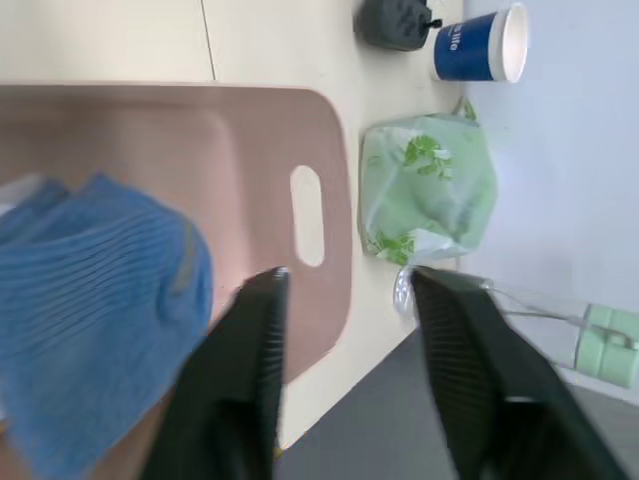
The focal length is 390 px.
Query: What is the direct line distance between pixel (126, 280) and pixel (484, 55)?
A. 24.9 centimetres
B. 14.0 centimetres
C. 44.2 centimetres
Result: C
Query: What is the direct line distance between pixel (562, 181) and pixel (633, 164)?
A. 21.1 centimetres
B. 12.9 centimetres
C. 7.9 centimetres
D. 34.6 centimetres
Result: C
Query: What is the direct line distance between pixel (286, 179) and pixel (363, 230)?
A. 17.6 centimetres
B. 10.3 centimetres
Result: A
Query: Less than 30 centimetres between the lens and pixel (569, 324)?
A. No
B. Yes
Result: A
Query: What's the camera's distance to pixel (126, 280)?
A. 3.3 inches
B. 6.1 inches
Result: B
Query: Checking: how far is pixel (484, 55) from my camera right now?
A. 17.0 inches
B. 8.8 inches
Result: A
